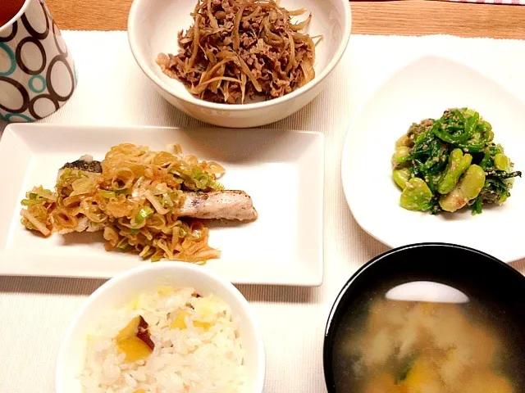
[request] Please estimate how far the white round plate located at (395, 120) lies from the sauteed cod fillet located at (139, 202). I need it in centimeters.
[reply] 17.9 cm
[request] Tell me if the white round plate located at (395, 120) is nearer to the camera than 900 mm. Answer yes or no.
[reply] Yes
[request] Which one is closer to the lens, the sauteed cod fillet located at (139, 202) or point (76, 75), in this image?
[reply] The sauteed cod fillet located at (139, 202)
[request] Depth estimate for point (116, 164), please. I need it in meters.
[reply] 0.477 m
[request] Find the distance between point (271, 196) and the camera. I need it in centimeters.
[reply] 48.9 cm
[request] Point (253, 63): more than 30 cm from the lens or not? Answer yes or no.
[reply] Yes
